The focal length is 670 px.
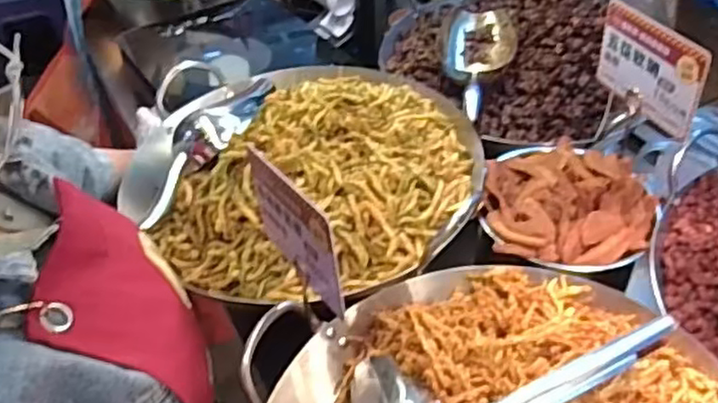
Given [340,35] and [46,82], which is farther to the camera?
[46,82]

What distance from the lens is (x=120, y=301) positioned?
0.46m

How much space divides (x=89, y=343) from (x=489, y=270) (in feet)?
1.15

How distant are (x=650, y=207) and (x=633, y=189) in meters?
0.03

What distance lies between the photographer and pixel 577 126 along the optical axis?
2.616ft

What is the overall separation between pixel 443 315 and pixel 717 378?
221 mm

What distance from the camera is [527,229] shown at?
2.171ft

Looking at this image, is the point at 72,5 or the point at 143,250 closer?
the point at 143,250

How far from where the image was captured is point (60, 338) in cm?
40.5

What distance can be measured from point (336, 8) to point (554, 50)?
34.7 cm

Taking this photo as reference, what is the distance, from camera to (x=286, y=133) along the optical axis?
2.252 feet

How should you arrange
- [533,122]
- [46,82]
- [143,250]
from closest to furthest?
1. [143,250]
2. [533,122]
3. [46,82]

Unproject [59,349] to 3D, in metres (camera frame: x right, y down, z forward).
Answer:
(-0.176, 0.087, 0.394)

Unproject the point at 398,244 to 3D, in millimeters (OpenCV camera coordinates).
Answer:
(38, 41, 649)

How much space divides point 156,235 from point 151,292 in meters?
0.21

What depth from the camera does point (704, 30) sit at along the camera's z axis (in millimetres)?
2017

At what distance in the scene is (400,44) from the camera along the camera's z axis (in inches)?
36.75

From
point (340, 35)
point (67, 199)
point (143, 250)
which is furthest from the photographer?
point (340, 35)

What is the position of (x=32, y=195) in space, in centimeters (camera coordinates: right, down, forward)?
(-23.0, -0.5, 47.4)

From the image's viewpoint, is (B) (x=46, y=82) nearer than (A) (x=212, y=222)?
No

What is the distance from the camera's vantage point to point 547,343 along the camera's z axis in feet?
1.80

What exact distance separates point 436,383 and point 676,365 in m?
0.20

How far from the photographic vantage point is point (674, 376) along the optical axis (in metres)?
0.54
